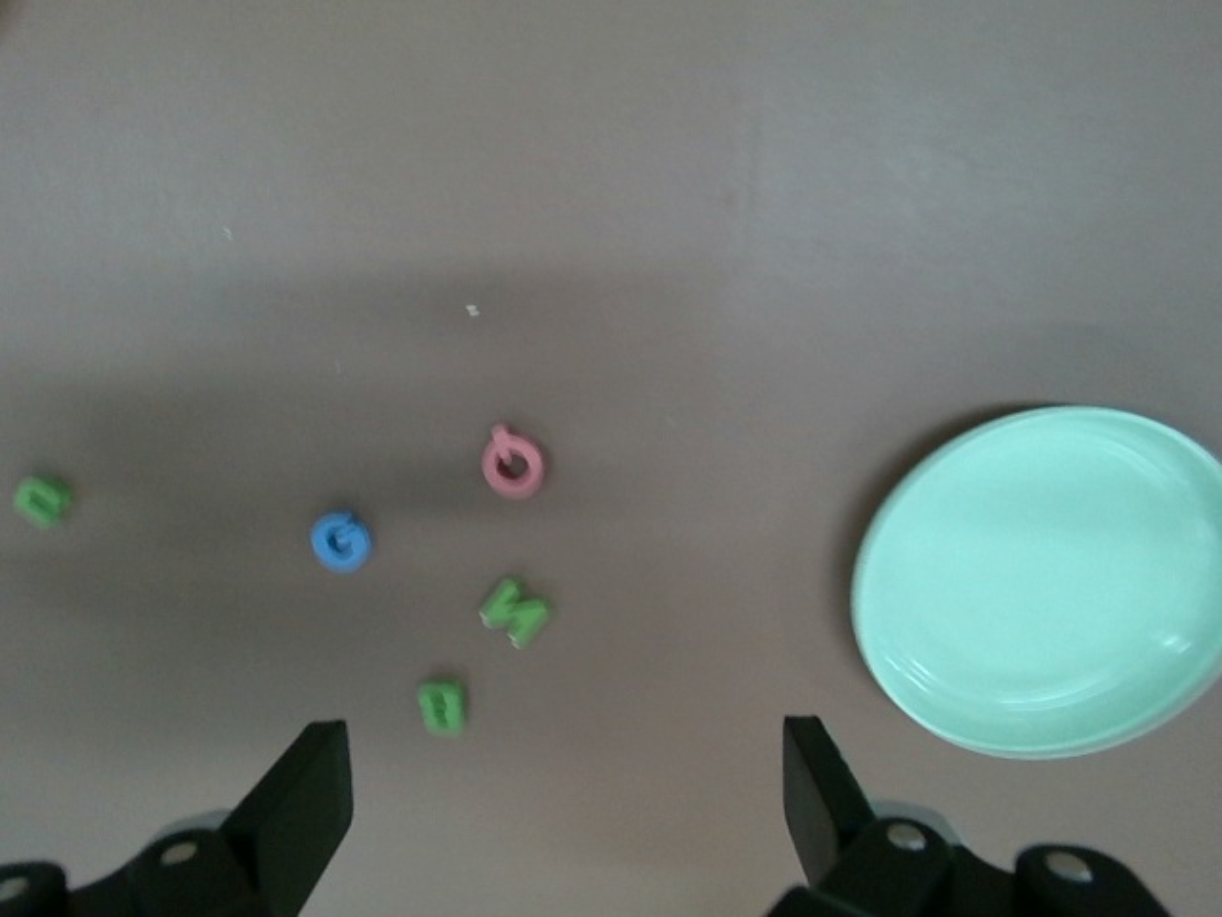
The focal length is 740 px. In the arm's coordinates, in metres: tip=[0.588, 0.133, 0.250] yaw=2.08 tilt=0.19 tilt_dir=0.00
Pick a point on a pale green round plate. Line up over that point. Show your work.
Pale green round plate: pixel (1037, 581)
Going straight down, the gripper lands at: (631, 446)
Offset right in the picture ≈ 0.224 m
Offset up in the picture ≈ -0.076 m
Picture right, in the arm's axes = (cos(yaw), sin(yaw)) = (cos(2.08), sin(2.08)) = (-0.487, 0.873)
Picture up, in the arm's axes = (-sin(yaw), cos(yaw)) = (-0.873, -0.487)
Move = offset right × picture right + offset up × picture up = 0.224 × (-0.487, 0.873) + (-0.076) × (-0.873, -0.487) = (-0.043, 0.233) m
Target = tip + move = (0.588, 0.133) + (-0.043, 0.233) = (0.545, 0.366) m
Length of the move = √((-0.043)² + 0.233²) = 0.237 m
Lined up before moving (within 0.02 m)? 0.237 ≥ 0.02, so no
